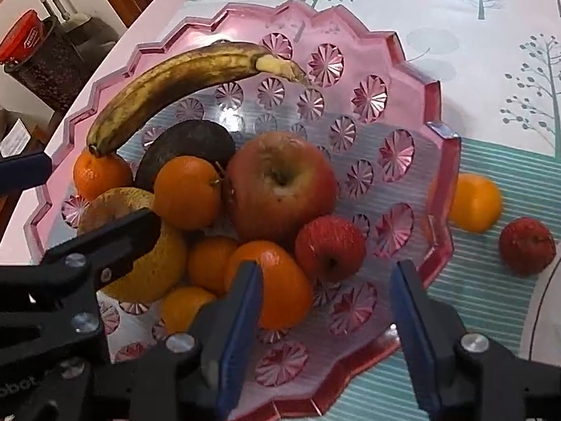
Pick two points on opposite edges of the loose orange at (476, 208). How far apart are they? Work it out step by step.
Physical size ≈ 3.2 cm
Opposite edges: (471, 232), (484, 176)
Size in the image = √((484 − 471)² + (232 − 176)²) = 57 px
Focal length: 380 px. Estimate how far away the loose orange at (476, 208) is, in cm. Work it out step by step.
Distance = focal length × physical size / size in the image = 380 × 3.2 / 57 = 21.3 cm
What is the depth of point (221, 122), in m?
0.280
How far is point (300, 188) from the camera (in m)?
0.192
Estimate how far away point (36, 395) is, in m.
0.052
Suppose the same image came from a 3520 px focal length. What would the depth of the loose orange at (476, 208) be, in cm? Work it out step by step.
Distance = focal length × physical size / size in the image = 3520 × 3.2 / 57 = 197.6 cm
